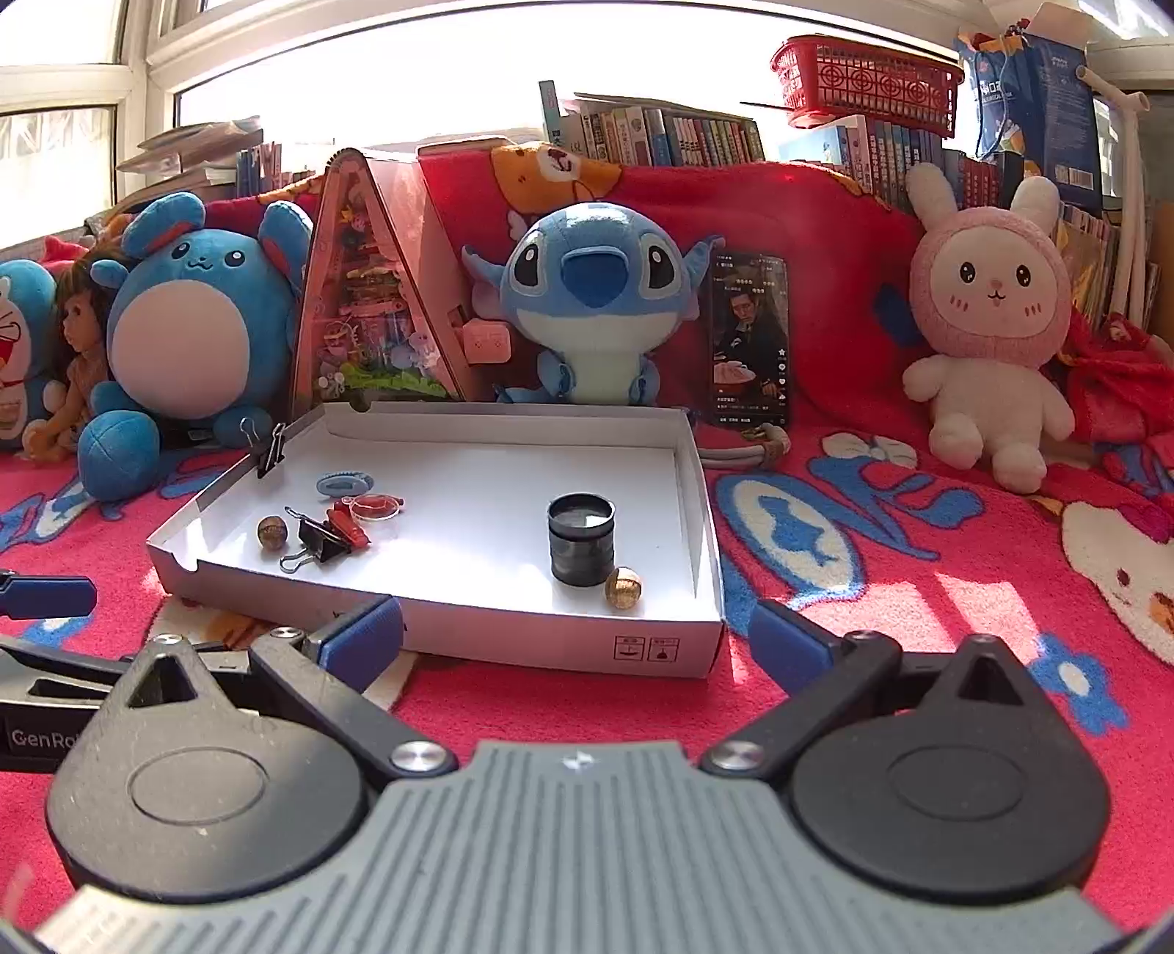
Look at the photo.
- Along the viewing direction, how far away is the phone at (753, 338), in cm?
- It's about 46.7 centimetres away.
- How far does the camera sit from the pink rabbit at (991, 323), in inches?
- 14.2 inches.
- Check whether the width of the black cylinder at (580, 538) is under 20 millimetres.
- No
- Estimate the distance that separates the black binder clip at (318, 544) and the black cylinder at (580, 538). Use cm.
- Looks like 15.0 centimetres.
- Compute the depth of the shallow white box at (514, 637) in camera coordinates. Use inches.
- I'd say 8.6 inches.
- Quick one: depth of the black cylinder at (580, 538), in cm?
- I'd estimate 26.6 centimetres.
